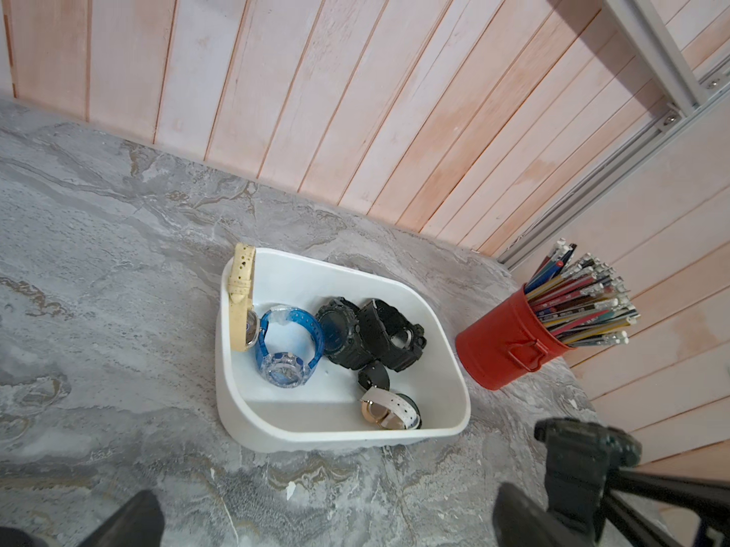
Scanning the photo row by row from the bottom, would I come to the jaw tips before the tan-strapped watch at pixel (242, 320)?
yes
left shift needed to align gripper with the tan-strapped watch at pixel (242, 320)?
yes
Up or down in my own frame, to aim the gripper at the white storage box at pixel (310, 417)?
down
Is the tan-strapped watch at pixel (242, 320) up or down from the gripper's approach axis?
down
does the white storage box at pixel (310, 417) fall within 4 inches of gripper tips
no
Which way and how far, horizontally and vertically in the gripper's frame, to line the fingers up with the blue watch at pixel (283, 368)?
left by 1.4 inches / down by 3.2 inches
